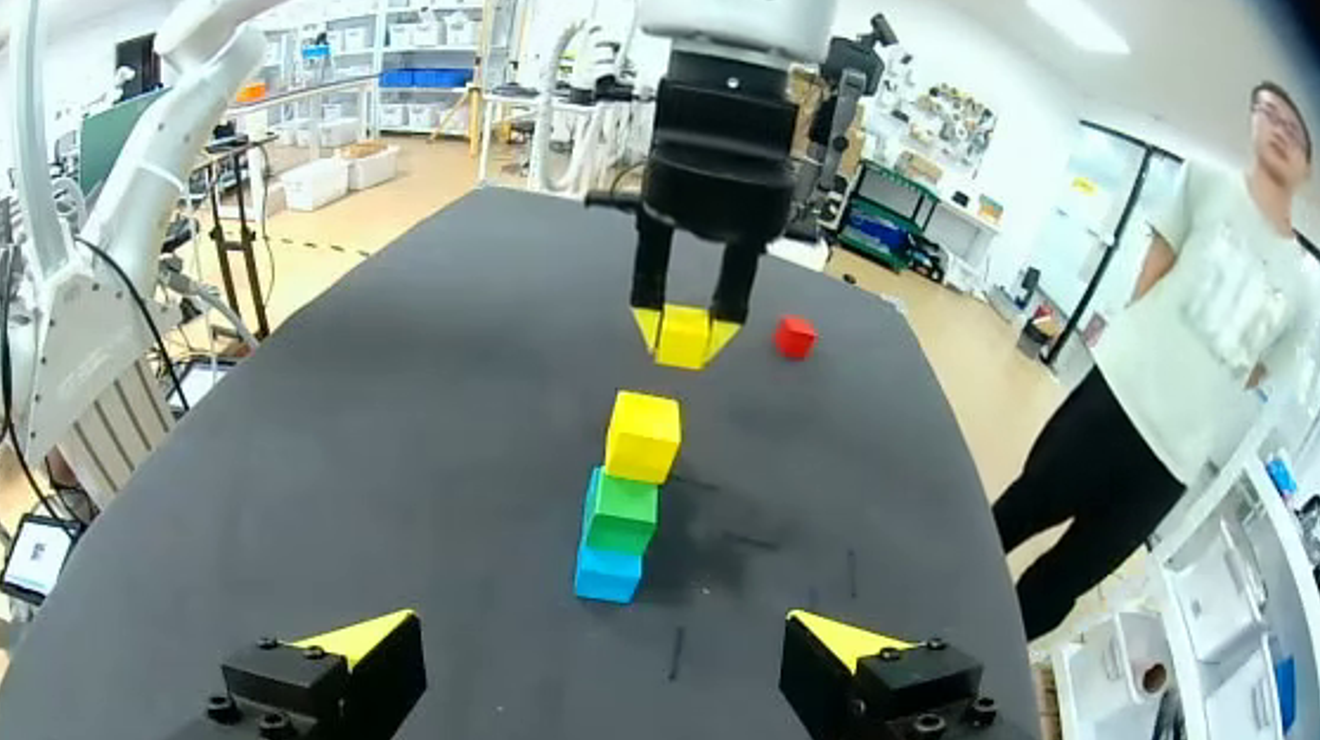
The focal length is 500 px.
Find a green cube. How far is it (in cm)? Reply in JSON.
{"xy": [618, 507], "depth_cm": 23.3}
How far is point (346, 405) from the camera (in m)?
0.322
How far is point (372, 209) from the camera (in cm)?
244.4
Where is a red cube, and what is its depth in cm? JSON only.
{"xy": [791, 336], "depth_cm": 46.6}
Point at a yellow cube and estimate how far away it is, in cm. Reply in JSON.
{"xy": [644, 419], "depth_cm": 23.3}
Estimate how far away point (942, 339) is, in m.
2.410
